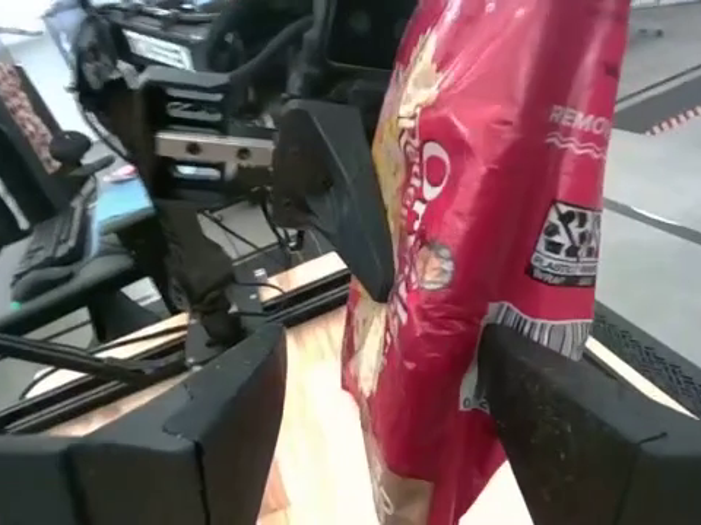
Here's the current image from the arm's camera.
The image puts pixel x=175, y=220 at a depth of 0.62 metres.
From the lens, pixel x=529, y=429 is about 0.08 metres away.
In camera coordinates, pixel x=675, y=239 has a depth of 2.05 metres.
Pixel x=470, y=334 has a depth from the camera of 0.11 metres.
Measured from the camera, pixel x=459, y=363 is 0.11 metres away.
The distance of pixel x=675, y=239 from pixel x=459, y=363 is about 2.39 metres.
The range from the camera to pixel x=18, y=161 is 1.40 metres.
Seen from the camera, pixel x=324, y=423 lies at a depth of 0.51 metres.
